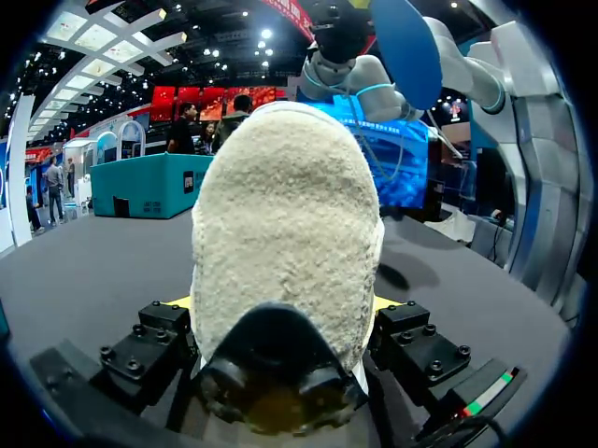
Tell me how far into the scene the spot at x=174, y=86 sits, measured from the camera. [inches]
145 inches.
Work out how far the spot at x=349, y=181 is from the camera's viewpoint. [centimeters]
6 centimeters.
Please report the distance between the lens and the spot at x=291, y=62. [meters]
4.01 meters.
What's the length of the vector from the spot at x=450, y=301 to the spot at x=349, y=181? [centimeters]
19 centimeters.
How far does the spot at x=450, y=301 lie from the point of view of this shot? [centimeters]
14 centimeters.
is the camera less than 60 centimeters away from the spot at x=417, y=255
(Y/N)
Y.
